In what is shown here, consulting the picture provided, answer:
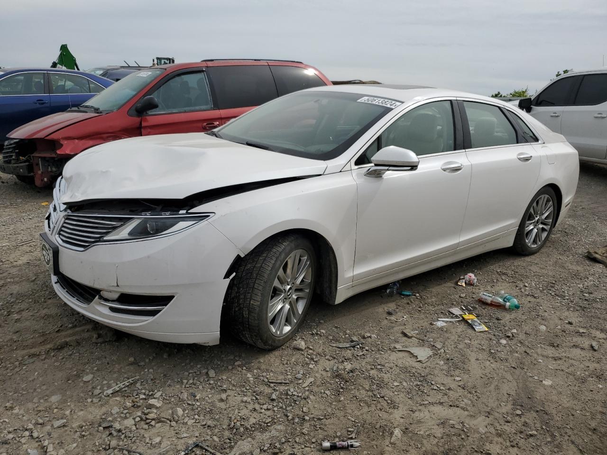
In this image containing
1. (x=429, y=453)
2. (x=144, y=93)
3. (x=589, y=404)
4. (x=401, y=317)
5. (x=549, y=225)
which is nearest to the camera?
(x=429, y=453)

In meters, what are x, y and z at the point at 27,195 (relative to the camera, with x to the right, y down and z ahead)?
(-3.67, -0.43, 7.16)

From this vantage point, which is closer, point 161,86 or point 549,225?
point 549,225

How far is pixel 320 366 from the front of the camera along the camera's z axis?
3250 mm

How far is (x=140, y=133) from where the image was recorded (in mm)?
6625

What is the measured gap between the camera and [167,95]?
6.80 m

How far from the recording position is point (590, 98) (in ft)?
28.7

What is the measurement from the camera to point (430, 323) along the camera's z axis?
3.88m

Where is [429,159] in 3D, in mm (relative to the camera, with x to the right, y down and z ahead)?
(942, -504, 4012)

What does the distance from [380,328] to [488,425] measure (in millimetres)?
1089

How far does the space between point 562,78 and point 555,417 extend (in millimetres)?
7989

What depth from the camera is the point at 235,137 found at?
414cm

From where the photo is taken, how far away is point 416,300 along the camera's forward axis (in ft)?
13.9

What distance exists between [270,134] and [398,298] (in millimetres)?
1617

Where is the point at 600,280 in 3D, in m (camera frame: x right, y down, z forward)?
(2.67, 0.48, 4.84)

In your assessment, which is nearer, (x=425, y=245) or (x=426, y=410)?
(x=426, y=410)

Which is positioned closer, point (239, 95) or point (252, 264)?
point (252, 264)

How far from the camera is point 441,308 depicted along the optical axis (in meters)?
4.13

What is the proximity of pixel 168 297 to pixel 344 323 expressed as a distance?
4.54ft

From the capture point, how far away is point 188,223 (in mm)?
2818

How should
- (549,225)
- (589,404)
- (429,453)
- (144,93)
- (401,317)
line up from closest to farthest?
1. (429,453)
2. (589,404)
3. (401,317)
4. (549,225)
5. (144,93)

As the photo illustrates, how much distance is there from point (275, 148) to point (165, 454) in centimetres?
209

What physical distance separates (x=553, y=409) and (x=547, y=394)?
0.50ft
